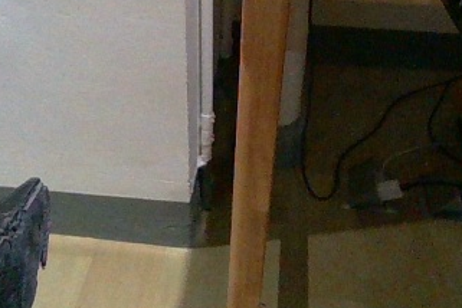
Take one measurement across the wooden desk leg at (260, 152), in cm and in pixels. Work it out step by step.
Real size ≈ 3.7 cm
Edges: (235, 151), (274, 154)
Apparent size = √((274 - 235)² + (154 - 151)²) = 39 px
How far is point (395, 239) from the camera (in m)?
1.057
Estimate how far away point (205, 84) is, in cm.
91.0
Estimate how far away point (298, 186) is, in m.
1.172
